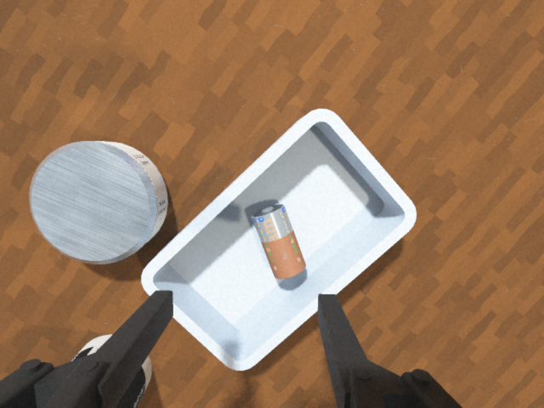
- TCP aim correction toward the point at (203, 376) (cm): 5.0 left, 12.6 down
- range to the battery (cm): 23.6
- sideways offset of the tray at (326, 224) from fingertips (cm): 5.2 right
- jaw alignment to the battery (cm): 1.5 right, 0.0 up
- left or right from the jaws to the can: left
